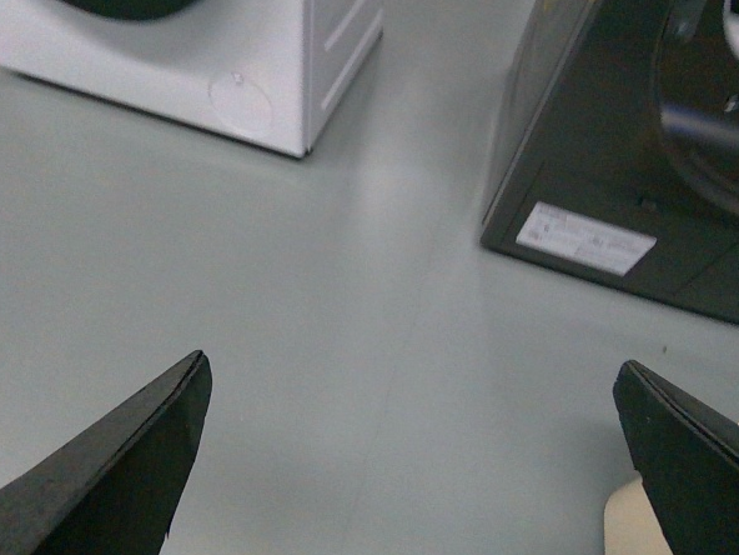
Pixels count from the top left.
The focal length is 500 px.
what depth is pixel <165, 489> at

86 mm from the camera.

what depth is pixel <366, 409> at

639 mm from the camera.

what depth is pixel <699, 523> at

81 mm from the camera.

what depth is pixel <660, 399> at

89 mm from the camera.

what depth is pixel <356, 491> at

580 mm from the camera.

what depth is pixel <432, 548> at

556 mm from the camera.

